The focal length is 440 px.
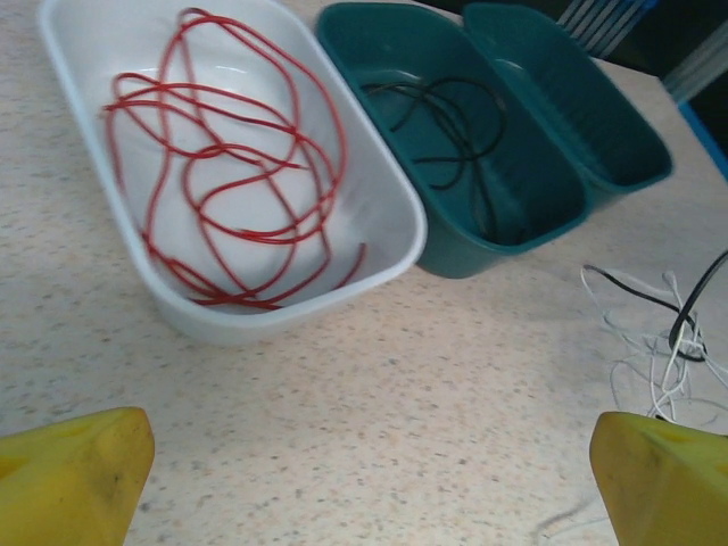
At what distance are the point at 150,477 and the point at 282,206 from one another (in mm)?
182

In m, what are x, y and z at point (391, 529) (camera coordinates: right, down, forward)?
(0.015, 0.139, 0.238)

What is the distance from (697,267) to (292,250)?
455 mm

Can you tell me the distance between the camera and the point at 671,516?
2.77 inches

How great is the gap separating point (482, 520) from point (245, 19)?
373 millimetres

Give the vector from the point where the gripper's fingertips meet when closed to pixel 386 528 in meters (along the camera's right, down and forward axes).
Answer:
(0.011, 0.104, 0.145)

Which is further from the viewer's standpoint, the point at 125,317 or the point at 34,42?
the point at 34,42

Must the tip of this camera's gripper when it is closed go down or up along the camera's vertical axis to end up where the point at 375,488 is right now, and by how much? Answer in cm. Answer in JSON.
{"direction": "down", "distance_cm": 8.6}

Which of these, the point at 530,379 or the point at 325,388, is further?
the point at 530,379

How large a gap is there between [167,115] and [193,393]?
196 millimetres

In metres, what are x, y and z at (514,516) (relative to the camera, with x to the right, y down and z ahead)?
(0.092, 0.149, 0.267)

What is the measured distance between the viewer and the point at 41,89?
0.948ft

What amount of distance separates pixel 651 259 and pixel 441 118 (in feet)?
0.858

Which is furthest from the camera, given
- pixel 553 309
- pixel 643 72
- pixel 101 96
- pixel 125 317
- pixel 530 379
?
pixel 643 72

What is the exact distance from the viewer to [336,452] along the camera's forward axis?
0.247 m

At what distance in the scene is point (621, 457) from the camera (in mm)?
83

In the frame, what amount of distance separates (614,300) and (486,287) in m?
0.143

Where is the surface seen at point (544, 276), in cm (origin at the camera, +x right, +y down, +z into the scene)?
(15.6, 0.4, 38.1)

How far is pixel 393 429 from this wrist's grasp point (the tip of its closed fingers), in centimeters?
18.4

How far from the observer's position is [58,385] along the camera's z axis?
21.4 centimetres

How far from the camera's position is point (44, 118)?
0.280 m

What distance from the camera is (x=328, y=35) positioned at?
1.171ft

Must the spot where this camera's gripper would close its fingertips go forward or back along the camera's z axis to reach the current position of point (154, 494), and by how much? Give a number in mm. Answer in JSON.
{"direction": "forward", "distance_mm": 114}

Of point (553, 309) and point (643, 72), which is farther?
point (643, 72)

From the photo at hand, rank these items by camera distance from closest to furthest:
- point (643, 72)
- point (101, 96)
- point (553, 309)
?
point (101, 96)
point (553, 309)
point (643, 72)

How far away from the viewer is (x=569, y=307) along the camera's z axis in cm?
37.4

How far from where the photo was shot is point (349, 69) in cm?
40.4
